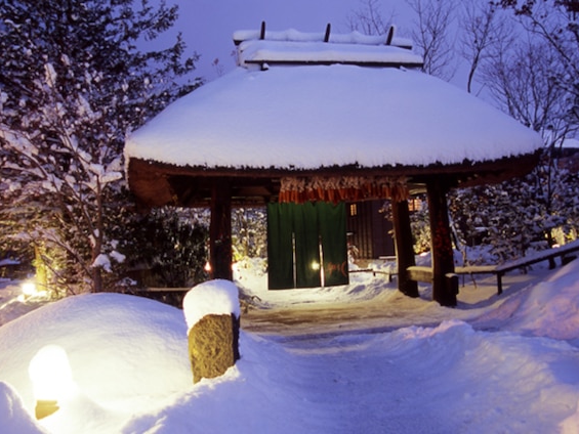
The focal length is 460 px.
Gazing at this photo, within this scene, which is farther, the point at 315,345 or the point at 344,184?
the point at 344,184

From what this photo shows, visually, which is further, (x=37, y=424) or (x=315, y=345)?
(x=315, y=345)

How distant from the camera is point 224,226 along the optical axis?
887 cm

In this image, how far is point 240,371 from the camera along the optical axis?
472 centimetres

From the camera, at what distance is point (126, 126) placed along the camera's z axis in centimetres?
1092

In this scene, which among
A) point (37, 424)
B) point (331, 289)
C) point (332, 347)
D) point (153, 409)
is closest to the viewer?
point (37, 424)

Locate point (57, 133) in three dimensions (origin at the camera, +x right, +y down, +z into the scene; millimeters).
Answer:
(-4597, -1657, 9181)

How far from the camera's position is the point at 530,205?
13.5 m

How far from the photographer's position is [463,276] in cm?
1378

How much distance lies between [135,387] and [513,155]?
7283 mm

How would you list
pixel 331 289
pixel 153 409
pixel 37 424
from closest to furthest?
pixel 37 424, pixel 153 409, pixel 331 289

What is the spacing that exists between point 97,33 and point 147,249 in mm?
6546

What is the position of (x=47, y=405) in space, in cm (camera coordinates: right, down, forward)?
(-180, 141, 344)

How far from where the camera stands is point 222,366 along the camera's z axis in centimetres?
466

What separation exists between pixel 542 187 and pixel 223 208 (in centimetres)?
1022

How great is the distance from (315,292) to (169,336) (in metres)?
13.1

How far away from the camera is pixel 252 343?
6.35 metres

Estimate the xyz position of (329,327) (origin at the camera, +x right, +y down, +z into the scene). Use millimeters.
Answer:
(754, 2080, 8781)

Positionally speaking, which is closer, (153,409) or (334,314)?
(153,409)

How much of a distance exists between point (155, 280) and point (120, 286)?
272 centimetres

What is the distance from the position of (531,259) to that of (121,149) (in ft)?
32.6

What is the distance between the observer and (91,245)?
382 inches

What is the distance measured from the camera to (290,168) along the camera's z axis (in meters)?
7.66
